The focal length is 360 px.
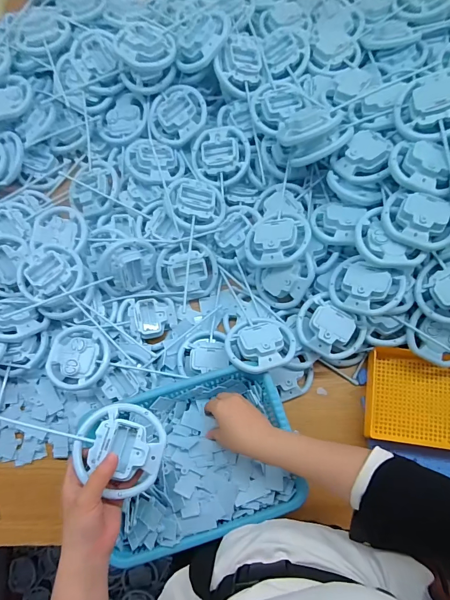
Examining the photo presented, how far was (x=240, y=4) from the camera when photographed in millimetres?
826

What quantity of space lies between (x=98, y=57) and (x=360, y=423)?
78.0 centimetres

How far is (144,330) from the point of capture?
1.965 feet

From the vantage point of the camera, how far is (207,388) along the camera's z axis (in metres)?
0.541

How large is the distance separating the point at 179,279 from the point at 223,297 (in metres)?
0.083

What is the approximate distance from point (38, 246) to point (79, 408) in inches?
11.04

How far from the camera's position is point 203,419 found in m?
0.532

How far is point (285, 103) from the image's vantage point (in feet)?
2.207

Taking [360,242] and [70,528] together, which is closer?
[70,528]

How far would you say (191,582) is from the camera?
35.2 cm

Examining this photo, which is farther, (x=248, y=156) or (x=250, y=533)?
(x=248, y=156)

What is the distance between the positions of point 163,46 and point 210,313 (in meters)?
0.449

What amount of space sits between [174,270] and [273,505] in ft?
1.301

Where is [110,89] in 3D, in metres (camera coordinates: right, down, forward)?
(-0.213, -0.373, 0.740)

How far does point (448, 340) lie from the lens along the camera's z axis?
54.5cm

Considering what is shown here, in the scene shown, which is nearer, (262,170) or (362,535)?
(362,535)

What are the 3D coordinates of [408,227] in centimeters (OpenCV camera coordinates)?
(25.4, -9.1, 52.9)

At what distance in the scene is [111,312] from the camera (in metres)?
0.615

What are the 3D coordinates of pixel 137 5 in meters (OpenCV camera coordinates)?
(-0.172, -0.547, 0.804)

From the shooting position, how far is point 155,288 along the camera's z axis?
2.133 ft

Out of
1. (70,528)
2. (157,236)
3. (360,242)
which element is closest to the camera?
(70,528)

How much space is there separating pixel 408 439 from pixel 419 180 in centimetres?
37.9

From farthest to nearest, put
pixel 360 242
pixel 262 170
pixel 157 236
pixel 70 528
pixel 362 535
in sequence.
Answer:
pixel 262 170 > pixel 157 236 > pixel 360 242 > pixel 362 535 > pixel 70 528
